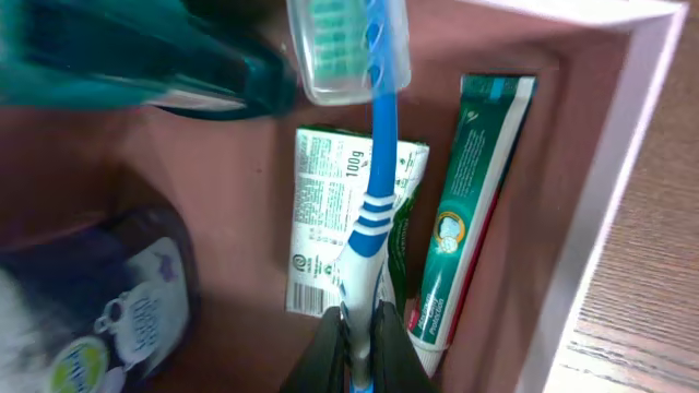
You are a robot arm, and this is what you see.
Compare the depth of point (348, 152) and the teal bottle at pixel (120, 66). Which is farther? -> point (348, 152)
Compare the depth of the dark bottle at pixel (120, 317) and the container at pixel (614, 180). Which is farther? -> the dark bottle
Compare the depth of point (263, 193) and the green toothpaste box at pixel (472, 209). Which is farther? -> point (263, 193)
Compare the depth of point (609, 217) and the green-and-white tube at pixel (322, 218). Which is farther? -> the green-and-white tube at pixel (322, 218)
